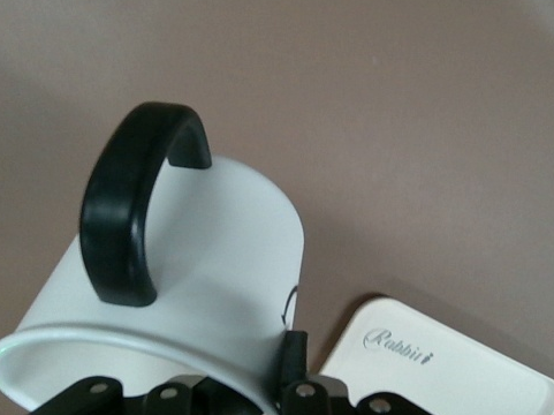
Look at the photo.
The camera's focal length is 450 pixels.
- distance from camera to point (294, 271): 0.173 m
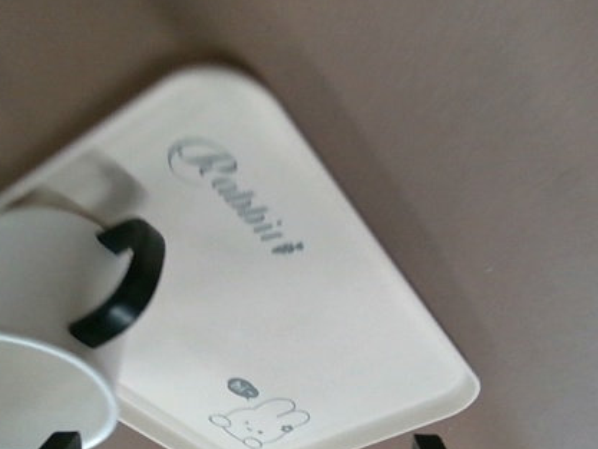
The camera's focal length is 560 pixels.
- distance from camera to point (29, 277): 0.227 m
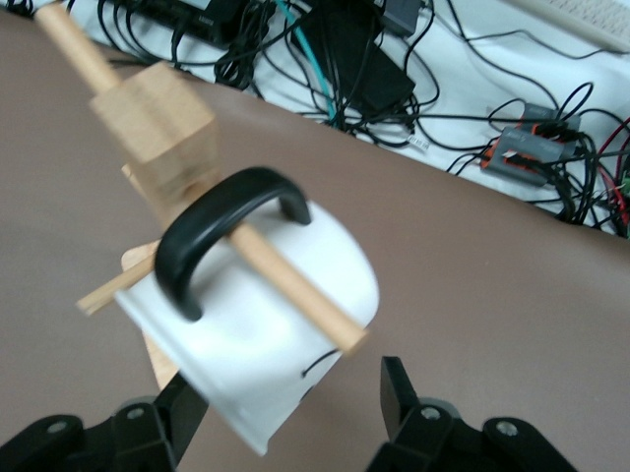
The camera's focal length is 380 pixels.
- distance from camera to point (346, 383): 0.427 m
